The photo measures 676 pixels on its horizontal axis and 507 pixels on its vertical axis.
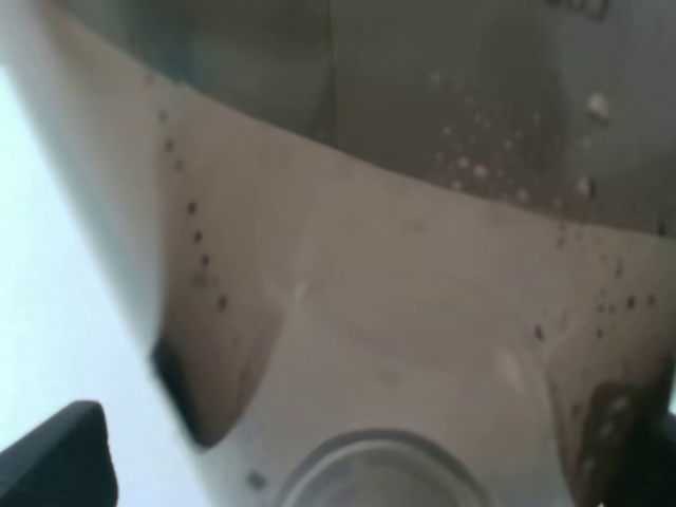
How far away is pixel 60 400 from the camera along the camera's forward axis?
0.643ft

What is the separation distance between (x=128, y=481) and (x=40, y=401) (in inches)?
1.53

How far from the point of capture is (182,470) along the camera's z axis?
7.35 inches

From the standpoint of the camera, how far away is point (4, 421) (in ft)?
0.628

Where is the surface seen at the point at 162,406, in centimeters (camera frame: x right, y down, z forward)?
(-5.5, 4.6, 19.9)

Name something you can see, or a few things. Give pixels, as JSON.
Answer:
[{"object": "bottle", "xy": [401, 265]}]

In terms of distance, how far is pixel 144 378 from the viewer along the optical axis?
20.5cm

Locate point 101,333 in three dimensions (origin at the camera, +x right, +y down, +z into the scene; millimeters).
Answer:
(-79, 26, 214)

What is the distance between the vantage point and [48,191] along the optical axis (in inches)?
9.91

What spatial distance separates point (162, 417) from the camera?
19.6cm

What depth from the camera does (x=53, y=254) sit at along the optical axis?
0.769 feet

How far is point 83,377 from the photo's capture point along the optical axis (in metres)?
0.202

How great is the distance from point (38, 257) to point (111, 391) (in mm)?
65
